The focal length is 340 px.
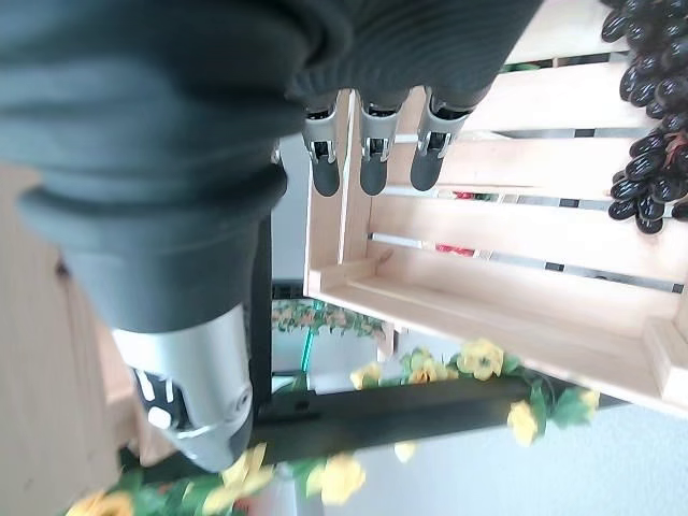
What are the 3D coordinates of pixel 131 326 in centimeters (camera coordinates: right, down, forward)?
(-3.7, 1.0, 6.4)

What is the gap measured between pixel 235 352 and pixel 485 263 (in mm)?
304

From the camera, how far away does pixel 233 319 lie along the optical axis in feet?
0.239

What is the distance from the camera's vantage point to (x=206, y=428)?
79mm

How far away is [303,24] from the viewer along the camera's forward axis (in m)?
0.054

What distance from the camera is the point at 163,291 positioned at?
60 millimetres

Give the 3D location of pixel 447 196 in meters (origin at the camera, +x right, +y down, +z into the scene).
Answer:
(0.120, -0.078, 0.339)

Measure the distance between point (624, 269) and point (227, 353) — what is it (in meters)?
0.306

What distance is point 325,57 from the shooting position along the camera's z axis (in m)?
0.065

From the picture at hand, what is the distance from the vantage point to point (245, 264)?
6.9 centimetres

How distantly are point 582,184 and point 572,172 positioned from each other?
1.2cm

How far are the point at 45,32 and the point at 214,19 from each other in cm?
1.9

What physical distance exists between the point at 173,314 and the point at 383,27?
68 mm

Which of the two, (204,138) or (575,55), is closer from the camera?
(204,138)

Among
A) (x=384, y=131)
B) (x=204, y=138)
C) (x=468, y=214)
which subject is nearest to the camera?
(x=204, y=138)

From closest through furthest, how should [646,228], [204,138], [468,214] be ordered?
1. [204,138]
2. [646,228]
3. [468,214]

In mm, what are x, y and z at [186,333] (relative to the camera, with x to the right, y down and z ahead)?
(-28, 12, 67)

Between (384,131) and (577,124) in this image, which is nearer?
(384,131)

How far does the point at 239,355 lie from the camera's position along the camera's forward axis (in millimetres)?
78

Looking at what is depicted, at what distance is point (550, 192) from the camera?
28.3cm

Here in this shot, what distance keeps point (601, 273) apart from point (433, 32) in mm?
280

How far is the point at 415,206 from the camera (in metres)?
0.362

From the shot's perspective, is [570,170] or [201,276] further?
[570,170]
